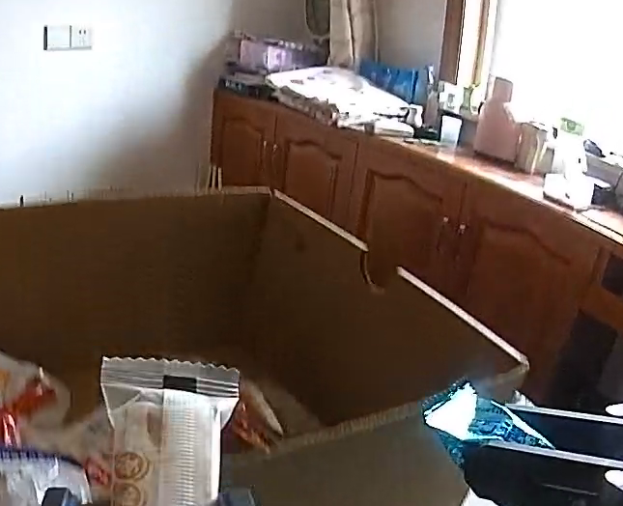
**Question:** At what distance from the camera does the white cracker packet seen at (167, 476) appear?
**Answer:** 11 cm

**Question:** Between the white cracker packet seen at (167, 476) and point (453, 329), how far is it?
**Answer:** 20 cm

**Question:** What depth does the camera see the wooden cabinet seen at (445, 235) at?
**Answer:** 155 cm

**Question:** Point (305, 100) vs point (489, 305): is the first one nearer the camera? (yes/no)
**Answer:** no

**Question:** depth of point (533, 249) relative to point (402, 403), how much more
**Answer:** 103 cm

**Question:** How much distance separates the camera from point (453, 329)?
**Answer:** 29 cm

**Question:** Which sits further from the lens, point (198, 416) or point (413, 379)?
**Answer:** point (413, 379)

